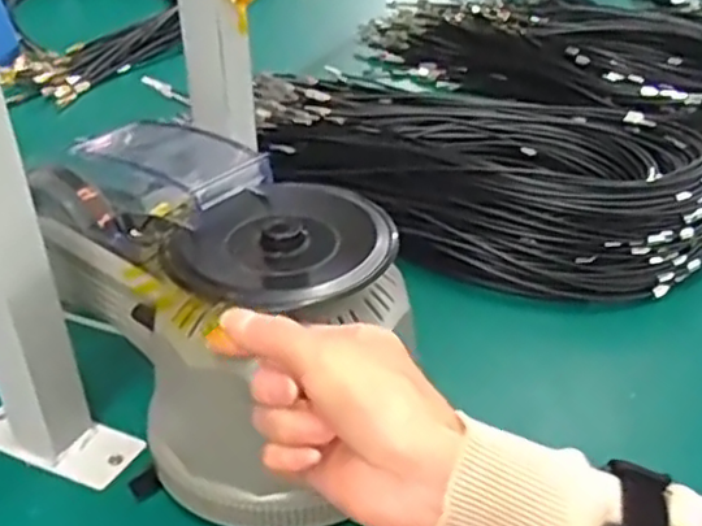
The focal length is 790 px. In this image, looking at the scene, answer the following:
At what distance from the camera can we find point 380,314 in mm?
417

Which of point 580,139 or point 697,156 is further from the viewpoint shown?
point 580,139

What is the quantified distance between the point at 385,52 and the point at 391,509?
0.830 m

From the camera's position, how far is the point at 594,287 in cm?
60.5

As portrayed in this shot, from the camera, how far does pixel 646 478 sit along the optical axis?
0.998 feet

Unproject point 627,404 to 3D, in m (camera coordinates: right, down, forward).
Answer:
(0.491, 0.252, 1.337)

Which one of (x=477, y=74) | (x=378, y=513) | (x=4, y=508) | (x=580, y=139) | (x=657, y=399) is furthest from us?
(x=657, y=399)

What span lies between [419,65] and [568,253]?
472 mm

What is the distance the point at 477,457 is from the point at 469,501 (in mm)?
16

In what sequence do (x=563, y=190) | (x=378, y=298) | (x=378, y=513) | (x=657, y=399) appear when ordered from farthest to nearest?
(x=657, y=399) → (x=563, y=190) → (x=378, y=298) → (x=378, y=513)

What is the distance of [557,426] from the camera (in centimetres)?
140.3

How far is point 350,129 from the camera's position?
28.78 inches

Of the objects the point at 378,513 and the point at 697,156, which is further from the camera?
the point at 697,156

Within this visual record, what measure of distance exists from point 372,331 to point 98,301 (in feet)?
0.728

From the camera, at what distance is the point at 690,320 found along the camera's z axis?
119.9cm

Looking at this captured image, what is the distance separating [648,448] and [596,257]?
94.1 centimetres

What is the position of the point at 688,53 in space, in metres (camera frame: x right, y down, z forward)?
(0.449, -0.280, 0.991)

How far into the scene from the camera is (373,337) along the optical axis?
347 mm

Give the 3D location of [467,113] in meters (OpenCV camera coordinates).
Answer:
(0.120, -0.152, 0.793)

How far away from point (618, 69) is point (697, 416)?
2.442ft

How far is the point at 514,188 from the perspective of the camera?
61.5cm

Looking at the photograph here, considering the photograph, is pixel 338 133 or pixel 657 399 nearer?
pixel 338 133

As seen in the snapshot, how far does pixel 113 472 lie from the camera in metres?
0.482
